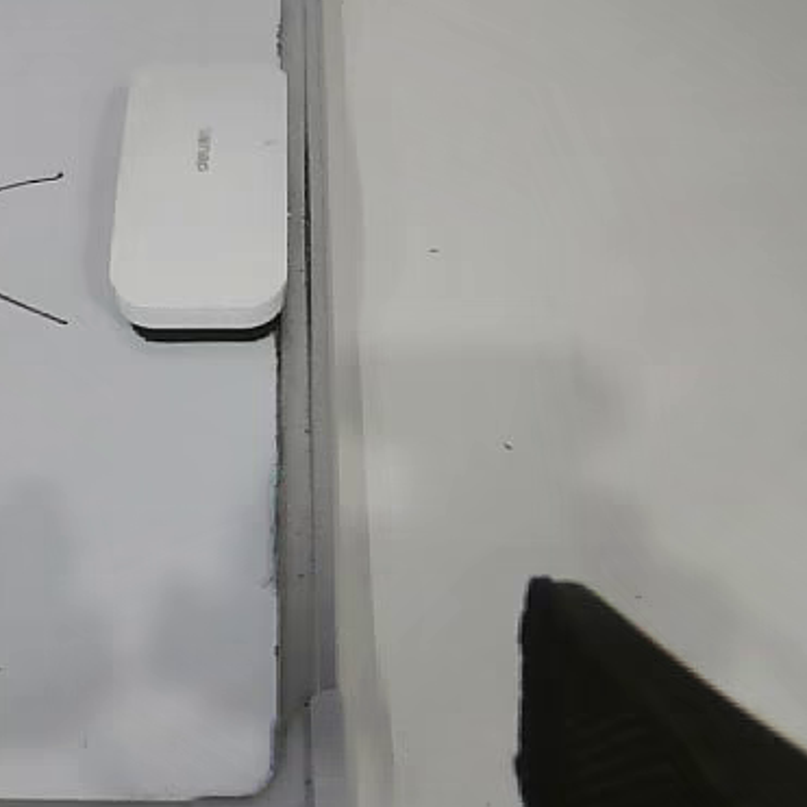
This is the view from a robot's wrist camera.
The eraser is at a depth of 38 cm.
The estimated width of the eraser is 6 cm.
